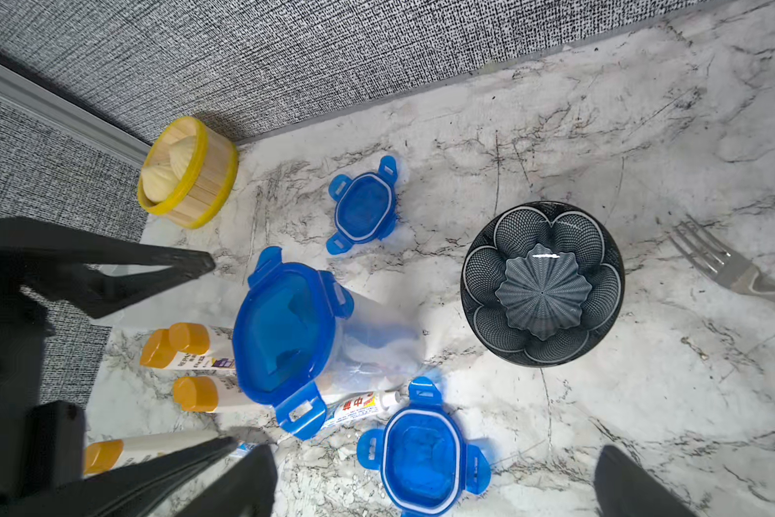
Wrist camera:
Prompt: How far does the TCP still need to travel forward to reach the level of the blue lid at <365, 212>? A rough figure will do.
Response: 0.34 meters

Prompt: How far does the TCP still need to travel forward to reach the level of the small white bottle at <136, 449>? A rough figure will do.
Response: 0.17 meters

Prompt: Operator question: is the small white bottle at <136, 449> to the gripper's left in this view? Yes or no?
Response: yes

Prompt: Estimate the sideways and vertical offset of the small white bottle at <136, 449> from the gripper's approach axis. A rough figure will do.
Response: left 0.31 meters, then down 0.21 meters

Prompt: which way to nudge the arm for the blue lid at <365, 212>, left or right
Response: left

